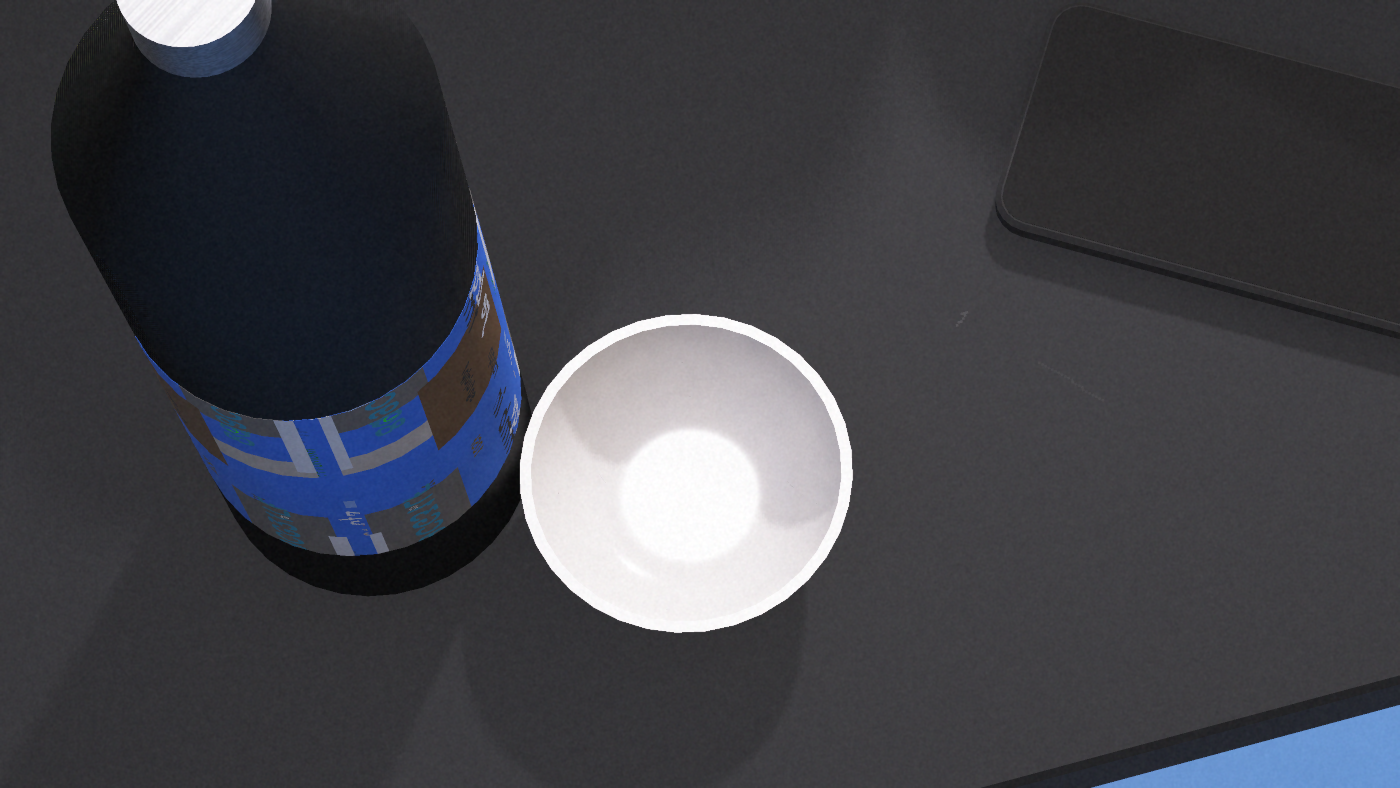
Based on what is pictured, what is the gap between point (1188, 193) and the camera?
3.682ft

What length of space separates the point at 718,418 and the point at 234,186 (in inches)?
10.92

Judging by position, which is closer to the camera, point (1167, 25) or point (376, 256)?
point (376, 256)

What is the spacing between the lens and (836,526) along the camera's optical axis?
3.537 ft

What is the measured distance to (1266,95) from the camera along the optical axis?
3.709 feet

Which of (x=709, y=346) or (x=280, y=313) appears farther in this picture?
(x=709, y=346)

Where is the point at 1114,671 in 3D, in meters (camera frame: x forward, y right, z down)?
(1.089, 0.112, 0.075)

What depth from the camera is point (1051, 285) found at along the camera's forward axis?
44.27 inches

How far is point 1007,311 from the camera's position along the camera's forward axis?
1.123m

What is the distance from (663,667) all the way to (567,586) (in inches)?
1.54

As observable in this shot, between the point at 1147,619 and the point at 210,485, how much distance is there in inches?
10.25

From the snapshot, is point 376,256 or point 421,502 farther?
point 421,502

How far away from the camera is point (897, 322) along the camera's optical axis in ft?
3.685

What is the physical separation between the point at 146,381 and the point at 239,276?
0.257m

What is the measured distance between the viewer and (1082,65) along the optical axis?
44.73 inches

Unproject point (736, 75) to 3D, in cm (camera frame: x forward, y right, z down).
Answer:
(114.9, 1.0, -9.1)

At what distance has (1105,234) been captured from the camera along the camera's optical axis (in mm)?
1120
